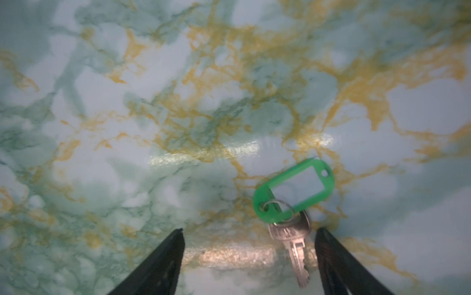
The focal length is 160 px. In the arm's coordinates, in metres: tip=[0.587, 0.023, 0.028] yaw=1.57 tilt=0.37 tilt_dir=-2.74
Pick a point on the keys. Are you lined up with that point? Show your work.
Keys: pixel (293, 241)
Spot straight below the gripper: (249, 225)
Offset right in the picture ≈ 0.027 m
Offset up in the picture ≈ -0.007 m
Picture right, in the arm's axes = (cos(yaw), sin(yaw)) = (cos(1.57), sin(1.57)) = (0.001, 1.000)
Picture up, in the arm's axes = (-sin(yaw), cos(yaw)) = (-1.000, 0.001)
Move = offset right × picture right + offset up × picture up = 0.027 × (0.001, 1.000) + (-0.007) × (-1.000, 0.001) = (0.007, 0.027) m
Target = tip + move = (0.587, 0.023) + (0.007, 0.027) = (0.594, 0.050) m
Length of the move = √(0.007² + 0.027²) = 0.028 m
Lined up (within 0.02 m)? 0.028 ≥ 0.02, so no
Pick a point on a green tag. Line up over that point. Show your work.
Green tag: pixel (295, 187)
Spot straight below the gripper: (249, 225)
Offset right in the picture ≈ 0.027 m
Offset up in the picture ≈ 0.027 m
Picture right, in the arm's axes = (cos(yaw), sin(yaw)) = (cos(1.57), sin(1.57)) = (0.001, 1.000)
Picture up, in the arm's axes = (-sin(yaw), cos(yaw)) = (-1.000, 0.001)
Move = offset right × picture right + offset up × picture up = 0.027 × (0.001, 1.000) + 0.027 × (-1.000, 0.001) = (-0.027, 0.027) m
Target = tip + move = (0.587, 0.023) + (-0.027, 0.027) = (0.560, 0.050) m
Length of the move = √((-0.027)² + 0.027²) = 0.038 m
Lined up to begin with (within 0.02 m)? 0.038 ≥ 0.02, so no
